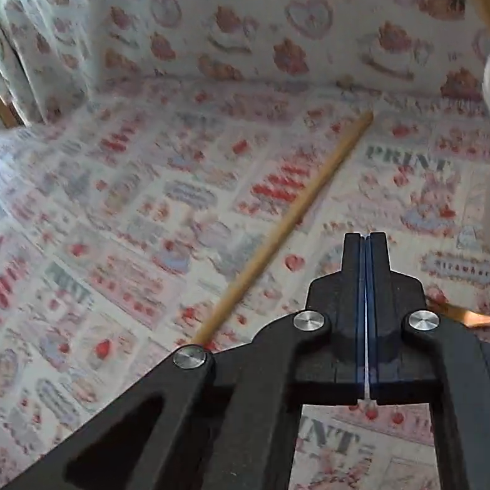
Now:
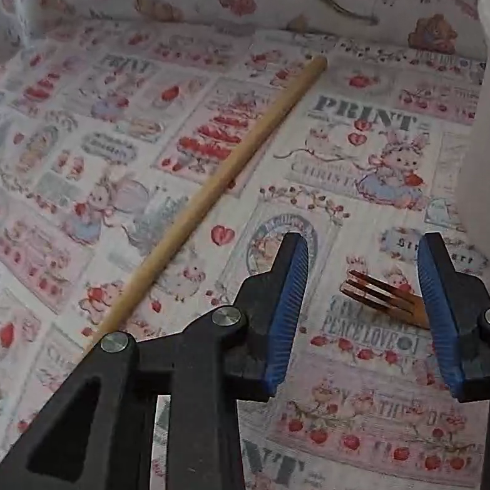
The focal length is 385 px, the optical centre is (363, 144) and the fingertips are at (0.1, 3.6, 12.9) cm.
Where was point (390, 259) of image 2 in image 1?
[429, 276]
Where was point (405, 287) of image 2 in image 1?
[441, 298]
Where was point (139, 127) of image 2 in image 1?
[215, 176]
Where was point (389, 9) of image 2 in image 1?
[422, 68]
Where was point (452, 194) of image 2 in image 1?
[479, 223]
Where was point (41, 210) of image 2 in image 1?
[132, 247]
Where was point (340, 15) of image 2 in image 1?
[381, 73]
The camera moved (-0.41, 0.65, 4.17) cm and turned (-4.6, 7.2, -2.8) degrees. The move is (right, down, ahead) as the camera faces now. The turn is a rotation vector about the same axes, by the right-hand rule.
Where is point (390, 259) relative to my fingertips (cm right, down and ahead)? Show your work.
In image 1: (429, 276)
Lens distortion: too large to triangulate
Depth: about 14.7 cm
Right of the camera = (x - centre x) * depth / focal length = (390 - 363) * 14.7 / 385 = 1.0 cm
Down from the camera = (y - centre y) * depth / focal length = (259 - 144) * 14.7 / 385 = 4.4 cm
From the fingertips = (right, down, depth) - fingertips = (1.0, 4.4, 14.7) - (0.1, 3.6, 12.9) = (0.9, 0.8, 1.8) cm
Is that point where the fingertips would close? maybe
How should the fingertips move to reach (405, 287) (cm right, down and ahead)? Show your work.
In image 1: (441, 298)
Lens distortion: too large to triangulate
Depth: about 13.9 cm
Right of the camera: about 1.6 cm
Down from the camera: about 5.5 cm
From the fingertips = (right, down, depth) - fingertips = (1.6, 5.5, 13.9) - (0.1, 3.6, 12.9) = (1.5, 1.9, 1.0) cm
Is that point where the fingertips would close? no
